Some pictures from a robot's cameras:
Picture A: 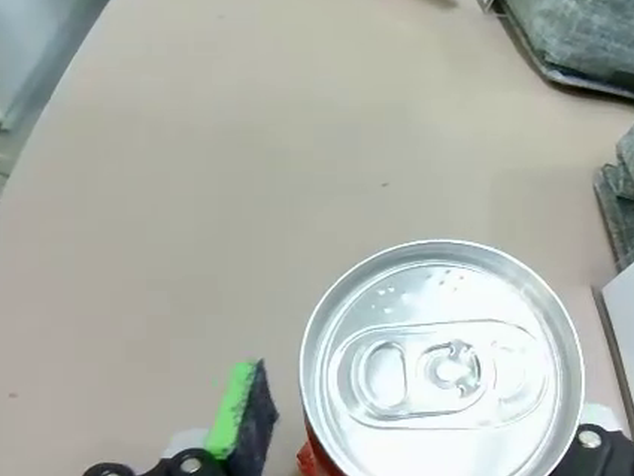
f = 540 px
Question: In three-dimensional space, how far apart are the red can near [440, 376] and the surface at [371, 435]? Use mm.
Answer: 18

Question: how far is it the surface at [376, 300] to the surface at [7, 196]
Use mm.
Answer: 238

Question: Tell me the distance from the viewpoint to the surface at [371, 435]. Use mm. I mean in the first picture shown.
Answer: 95

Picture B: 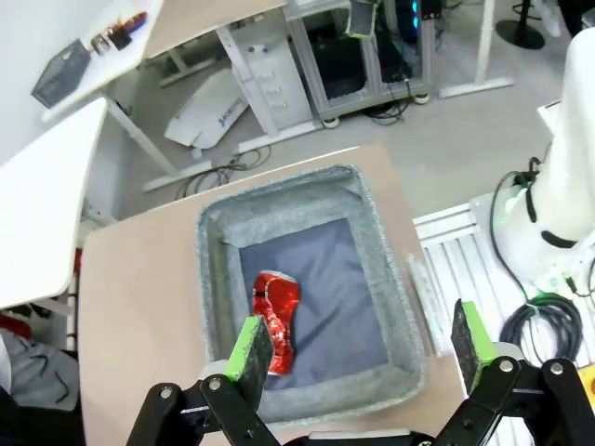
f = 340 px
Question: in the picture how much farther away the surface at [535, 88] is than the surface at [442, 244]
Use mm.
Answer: 880

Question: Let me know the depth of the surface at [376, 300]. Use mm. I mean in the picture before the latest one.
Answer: 106

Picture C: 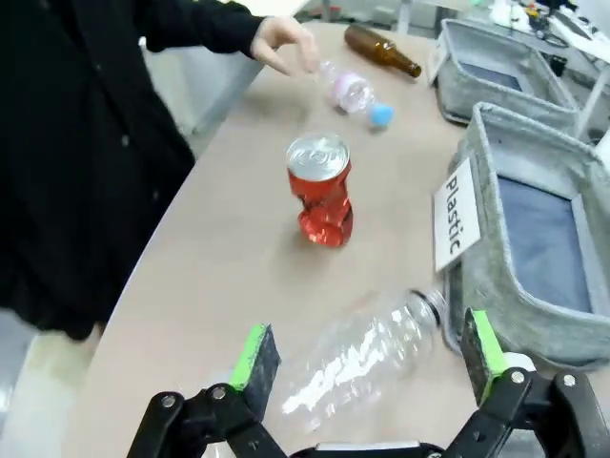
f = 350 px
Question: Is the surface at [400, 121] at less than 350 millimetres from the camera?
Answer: No.

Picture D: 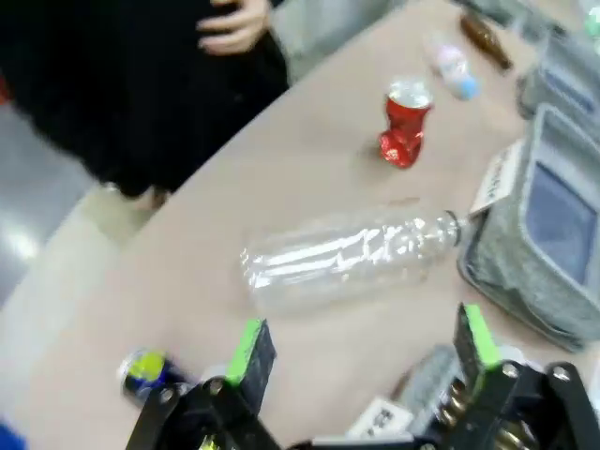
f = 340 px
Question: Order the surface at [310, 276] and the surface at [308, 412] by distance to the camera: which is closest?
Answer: surface at [308, 412]

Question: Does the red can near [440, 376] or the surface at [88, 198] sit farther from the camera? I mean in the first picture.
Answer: surface at [88, 198]

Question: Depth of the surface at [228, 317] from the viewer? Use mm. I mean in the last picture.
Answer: 338

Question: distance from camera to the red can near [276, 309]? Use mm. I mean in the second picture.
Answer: 397

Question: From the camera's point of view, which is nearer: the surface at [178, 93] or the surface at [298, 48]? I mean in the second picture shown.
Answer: surface at [298, 48]

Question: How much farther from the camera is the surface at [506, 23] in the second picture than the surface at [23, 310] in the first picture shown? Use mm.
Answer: 1464

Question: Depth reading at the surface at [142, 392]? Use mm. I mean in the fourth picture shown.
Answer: 258

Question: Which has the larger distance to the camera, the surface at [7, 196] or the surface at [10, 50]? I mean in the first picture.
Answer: surface at [10, 50]

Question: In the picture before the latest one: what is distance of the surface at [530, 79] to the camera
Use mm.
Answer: 568

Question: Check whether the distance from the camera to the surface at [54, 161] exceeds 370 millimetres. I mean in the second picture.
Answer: Yes.

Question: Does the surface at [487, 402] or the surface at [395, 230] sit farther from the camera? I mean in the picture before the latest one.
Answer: surface at [395, 230]

